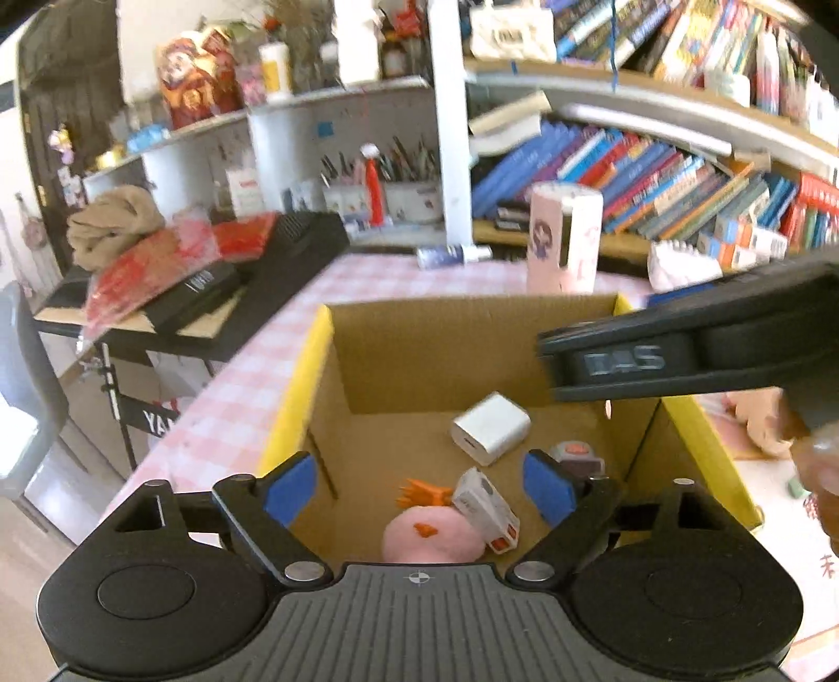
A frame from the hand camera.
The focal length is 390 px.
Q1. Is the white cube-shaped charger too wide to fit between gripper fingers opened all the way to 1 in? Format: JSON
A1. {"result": true}

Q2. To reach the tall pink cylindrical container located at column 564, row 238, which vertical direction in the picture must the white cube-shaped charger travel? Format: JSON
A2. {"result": "up"}

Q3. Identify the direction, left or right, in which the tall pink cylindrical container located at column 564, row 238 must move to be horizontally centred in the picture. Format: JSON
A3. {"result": "left"}

